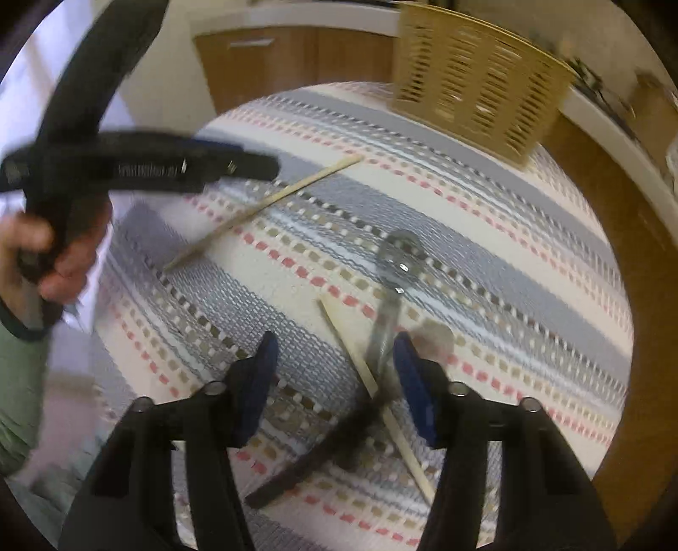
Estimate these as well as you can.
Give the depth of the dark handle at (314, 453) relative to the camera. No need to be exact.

14 centimeters

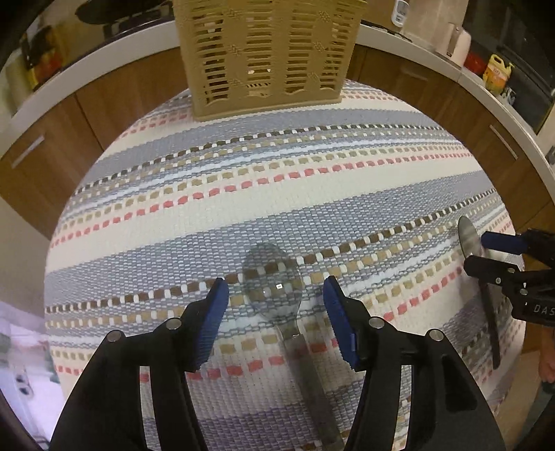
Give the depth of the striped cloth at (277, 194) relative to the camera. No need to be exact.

16 centimeters

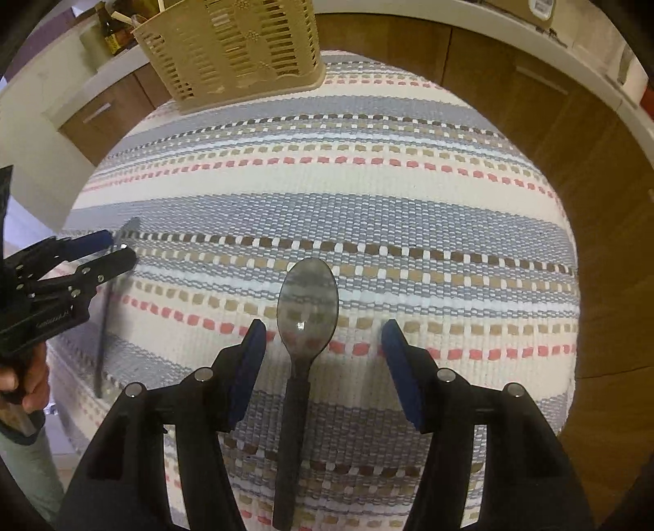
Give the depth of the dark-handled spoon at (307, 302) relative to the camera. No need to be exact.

13 centimeters

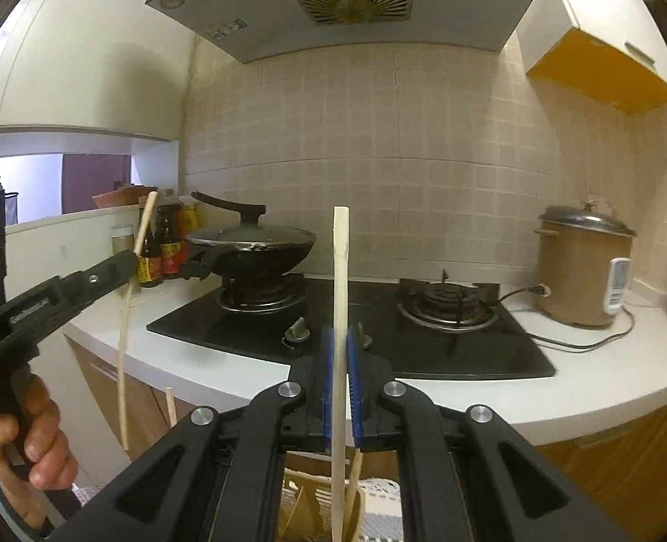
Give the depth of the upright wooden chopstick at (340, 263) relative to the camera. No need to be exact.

13 centimeters

